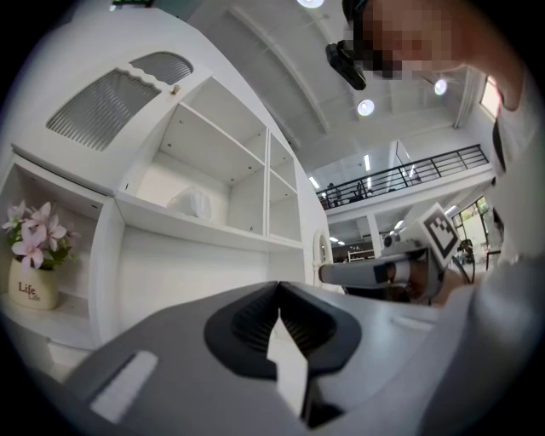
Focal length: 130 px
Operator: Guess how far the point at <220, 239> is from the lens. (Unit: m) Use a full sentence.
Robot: Measured from the camera, the point at <220, 239> is 0.411 metres away.
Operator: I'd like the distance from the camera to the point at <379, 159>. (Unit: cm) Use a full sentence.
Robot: The z-distance from the camera to the point at <379, 159> is 434.9 centimetres.
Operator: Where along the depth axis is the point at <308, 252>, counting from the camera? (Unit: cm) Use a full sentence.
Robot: In this image, the depth of the point at <308, 252> is roughly 130.3 centimetres.
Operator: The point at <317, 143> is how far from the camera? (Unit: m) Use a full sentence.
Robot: From the lens, the point at <317, 143> is about 4.734 metres away.
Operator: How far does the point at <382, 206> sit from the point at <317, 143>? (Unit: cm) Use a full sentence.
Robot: The point at <382, 206> lies at a distance from the point at <317, 143> of about 350.5 centimetres.
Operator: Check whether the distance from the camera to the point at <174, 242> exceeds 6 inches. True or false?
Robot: true
